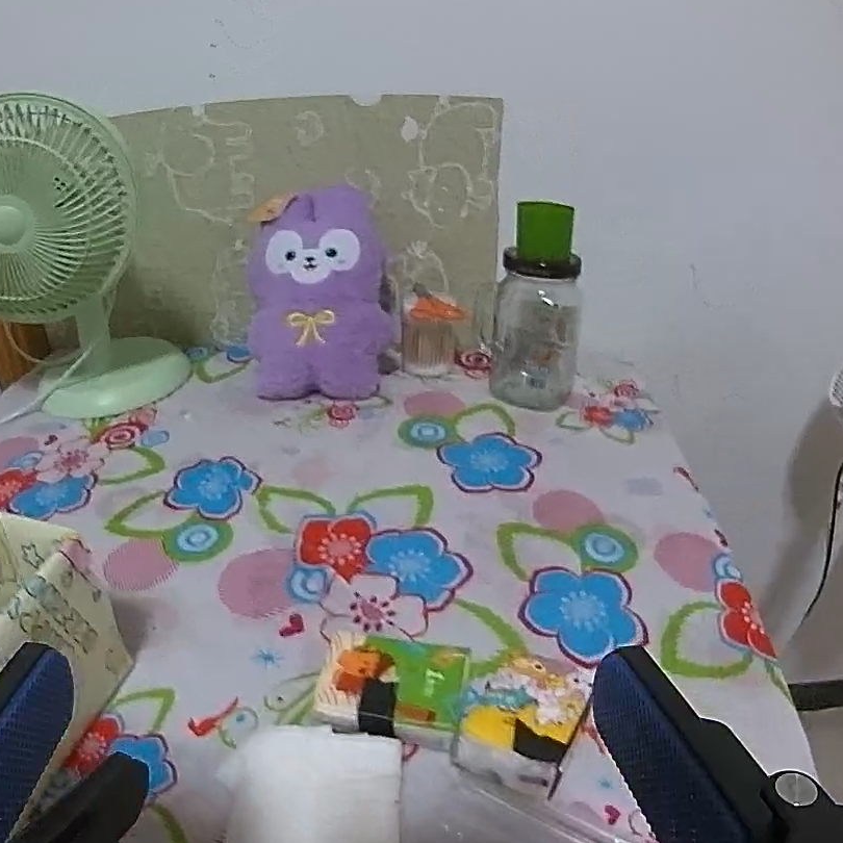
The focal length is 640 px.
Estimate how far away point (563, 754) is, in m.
0.25
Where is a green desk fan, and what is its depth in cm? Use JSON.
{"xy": [26, 186], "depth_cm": 45.2}
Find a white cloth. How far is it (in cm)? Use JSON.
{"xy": [315, 796], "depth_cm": 25.0}
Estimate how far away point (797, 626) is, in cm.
68.8
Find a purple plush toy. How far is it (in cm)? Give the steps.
Location: (322, 327)
Edge pixels: (253, 291), (380, 291)
Apparent size = 380 - 253 = 127 px
Actual size ≈ 12.4 cm
Distance from the camera = focal length * actual size / apparent size = 640 * 12.4 / 127 = 62.5 cm
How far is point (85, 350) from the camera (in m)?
0.64
